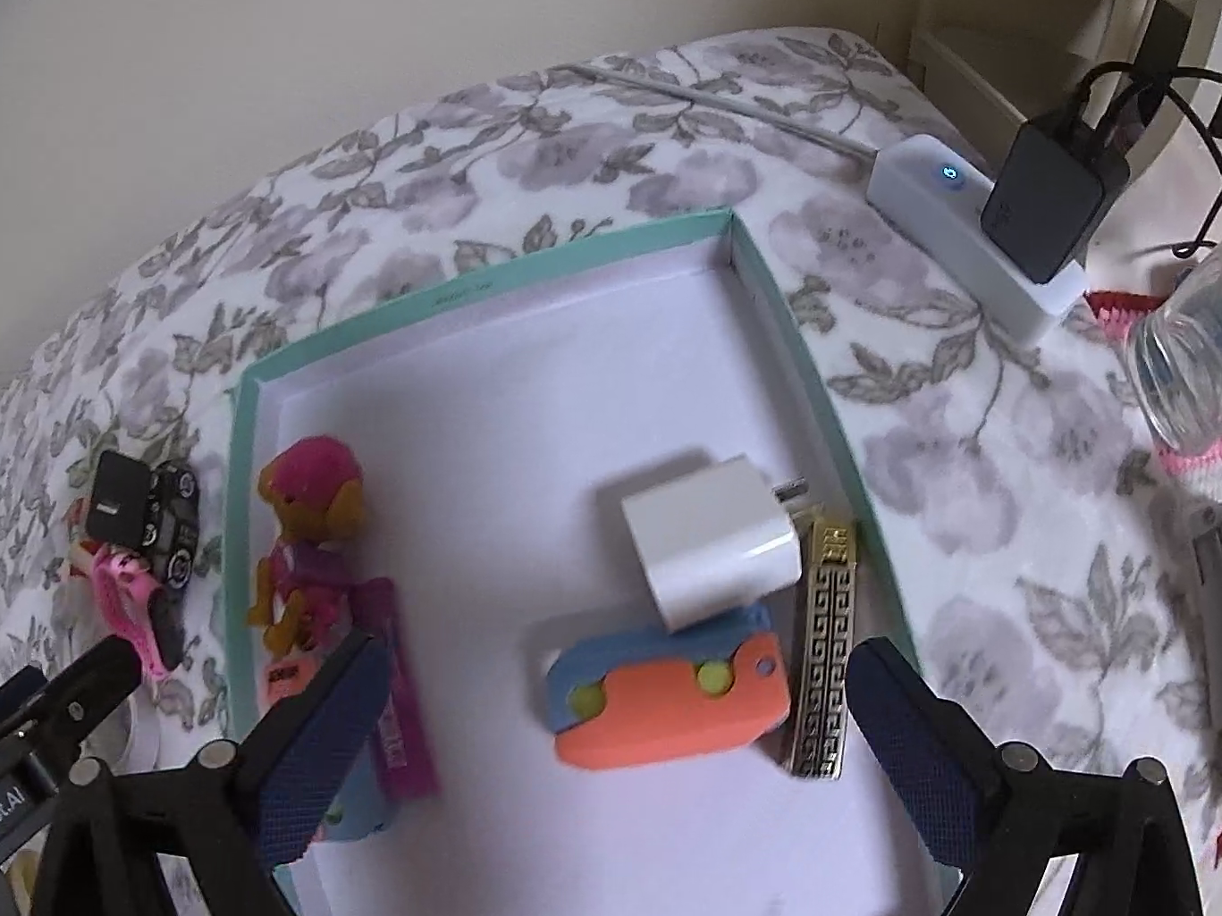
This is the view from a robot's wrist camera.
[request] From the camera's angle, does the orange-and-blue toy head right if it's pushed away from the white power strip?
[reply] No
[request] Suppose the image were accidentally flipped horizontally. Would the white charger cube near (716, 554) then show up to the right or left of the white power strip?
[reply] Right
